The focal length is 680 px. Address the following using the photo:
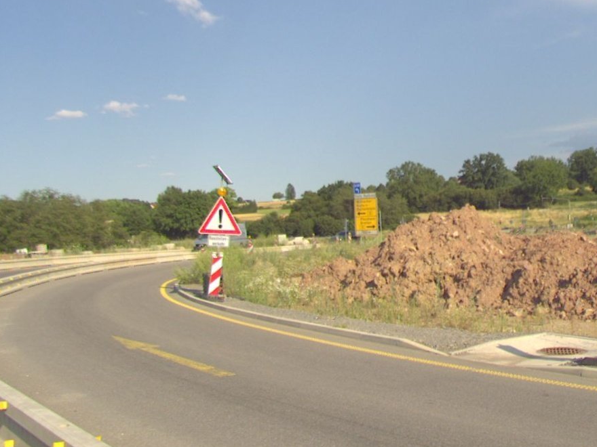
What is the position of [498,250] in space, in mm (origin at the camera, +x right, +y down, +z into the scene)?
(8746, 1147, 28713)

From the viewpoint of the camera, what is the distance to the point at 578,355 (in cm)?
902

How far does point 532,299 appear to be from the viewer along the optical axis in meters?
16.2

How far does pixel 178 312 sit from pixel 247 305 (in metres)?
1.86

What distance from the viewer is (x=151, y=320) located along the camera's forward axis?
50.6 feet

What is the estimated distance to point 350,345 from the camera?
34.8ft

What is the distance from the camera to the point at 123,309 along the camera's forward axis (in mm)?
18084

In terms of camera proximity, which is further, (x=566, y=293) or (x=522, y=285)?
(x=522, y=285)

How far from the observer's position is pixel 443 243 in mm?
24165

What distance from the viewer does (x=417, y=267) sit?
19.3 metres

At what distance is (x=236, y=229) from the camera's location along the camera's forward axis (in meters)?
19.9

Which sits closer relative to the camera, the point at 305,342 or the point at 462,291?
the point at 305,342

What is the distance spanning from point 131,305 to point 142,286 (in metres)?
8.96

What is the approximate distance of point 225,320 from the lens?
1470 centimetres

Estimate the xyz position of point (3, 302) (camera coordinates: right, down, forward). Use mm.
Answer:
(-8275, 2232, 21173)

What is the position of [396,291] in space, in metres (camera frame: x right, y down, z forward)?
(2.78, 1.87, 18.96)

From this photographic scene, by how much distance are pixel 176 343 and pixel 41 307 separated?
368 inches

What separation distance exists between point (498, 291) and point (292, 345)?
8.60 m

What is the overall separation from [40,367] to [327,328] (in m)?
4.44

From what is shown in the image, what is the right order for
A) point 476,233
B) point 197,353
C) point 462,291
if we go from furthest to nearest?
point 476,233 → point 462,291 → point 197,353

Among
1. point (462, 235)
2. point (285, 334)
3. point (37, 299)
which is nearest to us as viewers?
point (285, 334)

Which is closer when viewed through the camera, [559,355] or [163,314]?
[559,355]

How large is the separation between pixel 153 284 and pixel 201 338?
17677mm
